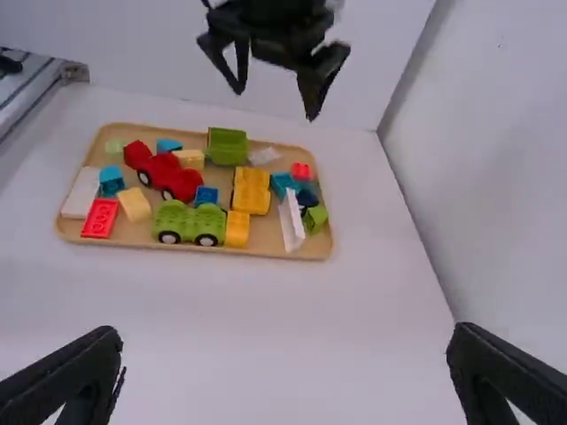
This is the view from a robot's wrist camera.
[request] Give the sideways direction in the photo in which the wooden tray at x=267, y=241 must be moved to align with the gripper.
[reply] right
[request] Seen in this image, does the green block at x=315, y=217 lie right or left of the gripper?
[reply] right
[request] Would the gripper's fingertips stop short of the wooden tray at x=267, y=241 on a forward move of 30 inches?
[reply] no
